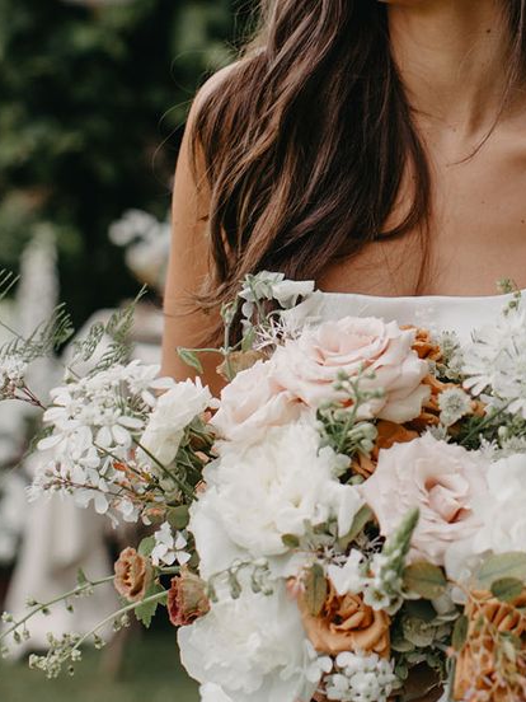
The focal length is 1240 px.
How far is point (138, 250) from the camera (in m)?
5.043
